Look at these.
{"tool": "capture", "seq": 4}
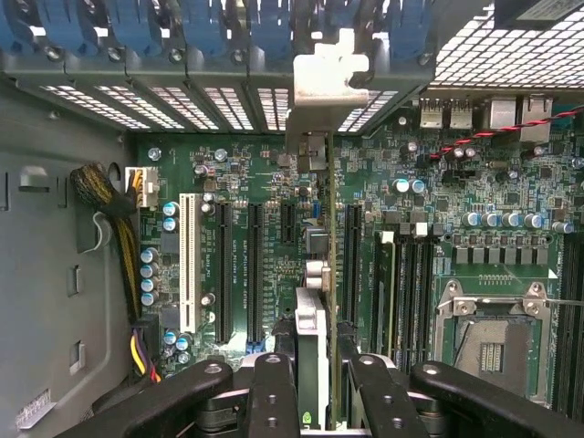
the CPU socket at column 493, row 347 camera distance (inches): 9.3
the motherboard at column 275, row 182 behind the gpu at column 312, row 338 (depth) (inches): 4.0
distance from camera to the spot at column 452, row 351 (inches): 9.3
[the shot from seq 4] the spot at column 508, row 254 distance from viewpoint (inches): 8.9
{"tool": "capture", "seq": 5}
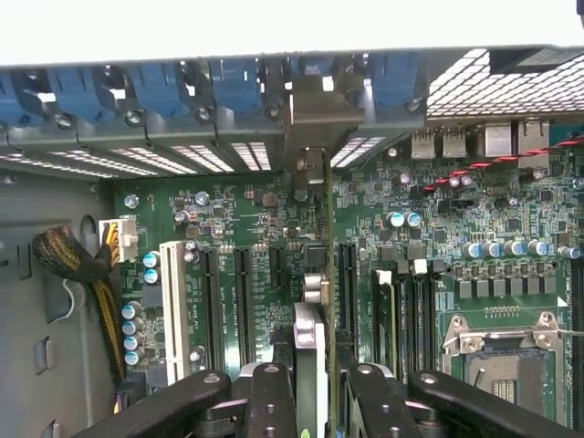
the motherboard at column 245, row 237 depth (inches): 8.5
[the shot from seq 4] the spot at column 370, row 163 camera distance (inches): 9.0
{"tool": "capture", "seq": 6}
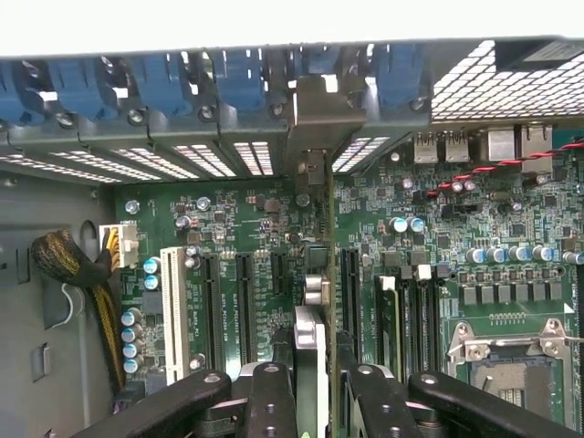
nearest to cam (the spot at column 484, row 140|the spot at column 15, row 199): spot at column 15, row 199
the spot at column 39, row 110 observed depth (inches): 3.8
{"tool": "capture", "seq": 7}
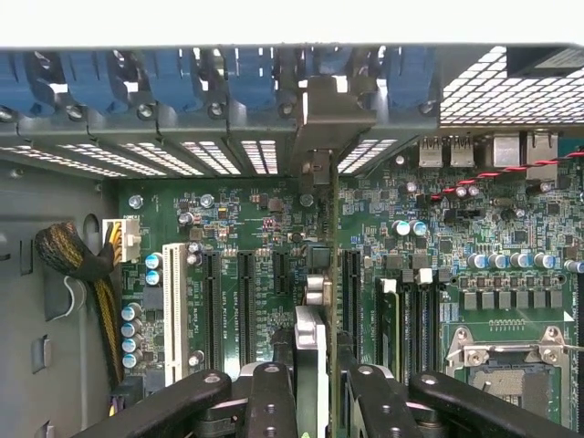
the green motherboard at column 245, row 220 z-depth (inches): 8.4
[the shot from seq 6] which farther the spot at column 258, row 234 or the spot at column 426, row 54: spot at column 258, row 234
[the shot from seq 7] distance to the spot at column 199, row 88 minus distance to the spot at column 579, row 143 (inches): -4.4
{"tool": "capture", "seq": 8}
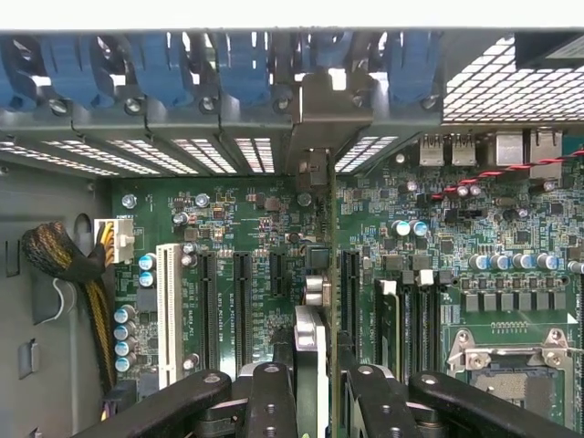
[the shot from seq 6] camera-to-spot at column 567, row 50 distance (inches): 3.0
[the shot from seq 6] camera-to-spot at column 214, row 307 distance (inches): 8.3
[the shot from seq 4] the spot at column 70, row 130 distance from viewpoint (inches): 6.6
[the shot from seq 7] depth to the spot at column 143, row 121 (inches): 4.1
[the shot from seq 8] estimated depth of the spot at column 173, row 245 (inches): 7.7
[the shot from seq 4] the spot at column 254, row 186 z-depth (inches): 9.0
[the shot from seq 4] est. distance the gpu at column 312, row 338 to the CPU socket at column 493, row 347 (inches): 6.8
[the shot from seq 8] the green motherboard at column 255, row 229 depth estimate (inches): 8.2
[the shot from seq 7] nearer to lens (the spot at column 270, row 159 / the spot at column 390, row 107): spot at column 390, row 107
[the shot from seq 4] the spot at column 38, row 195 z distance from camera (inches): 5.8
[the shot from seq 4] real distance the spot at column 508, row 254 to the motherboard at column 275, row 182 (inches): 6.1
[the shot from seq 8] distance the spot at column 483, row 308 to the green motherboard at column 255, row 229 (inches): 5.5
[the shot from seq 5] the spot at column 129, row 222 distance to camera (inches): 8.0
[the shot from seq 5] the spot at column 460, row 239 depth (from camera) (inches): 8.6
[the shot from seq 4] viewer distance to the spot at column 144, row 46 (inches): 4.3
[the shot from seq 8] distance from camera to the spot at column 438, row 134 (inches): 7.6
